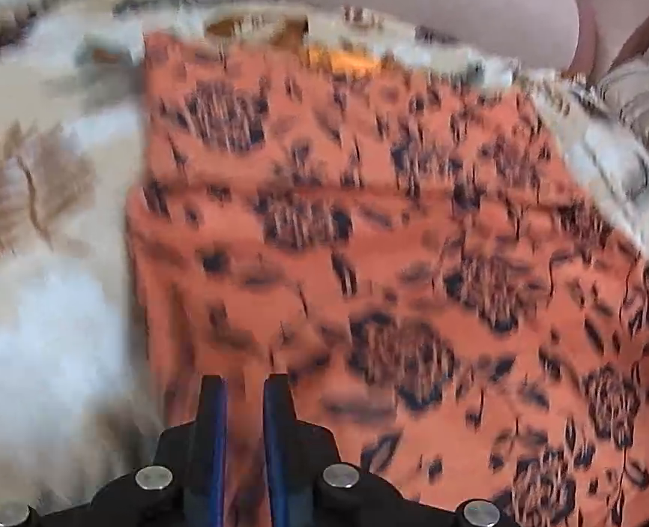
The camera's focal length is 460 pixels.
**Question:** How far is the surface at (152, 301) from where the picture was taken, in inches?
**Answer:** 8.9 in

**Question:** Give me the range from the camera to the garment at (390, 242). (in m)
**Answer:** 0.324 m

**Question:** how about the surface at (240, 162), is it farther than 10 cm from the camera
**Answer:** yes

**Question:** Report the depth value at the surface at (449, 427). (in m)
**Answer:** 0.241 m

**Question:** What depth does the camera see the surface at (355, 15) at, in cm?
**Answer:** 65.2 cm

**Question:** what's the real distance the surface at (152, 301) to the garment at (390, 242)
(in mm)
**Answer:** 171 mm

